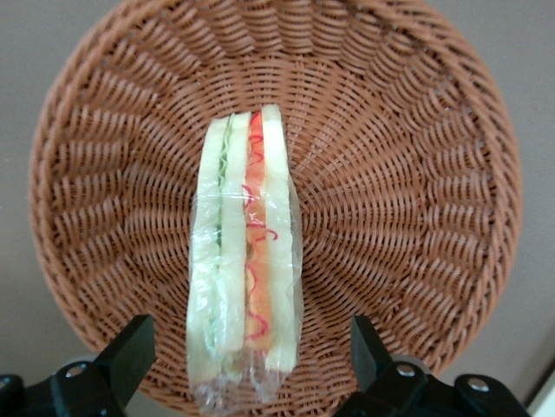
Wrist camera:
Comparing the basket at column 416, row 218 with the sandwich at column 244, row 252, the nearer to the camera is the sandwich.
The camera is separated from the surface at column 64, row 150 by 20.0 centimetres.
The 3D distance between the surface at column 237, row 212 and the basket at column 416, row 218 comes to 14.3 centimetres.
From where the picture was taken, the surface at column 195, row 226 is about 16.4 centimetres away.
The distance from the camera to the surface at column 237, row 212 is 16.1 centimetres.
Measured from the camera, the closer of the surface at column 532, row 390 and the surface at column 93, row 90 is the surface at column 93, row 90.
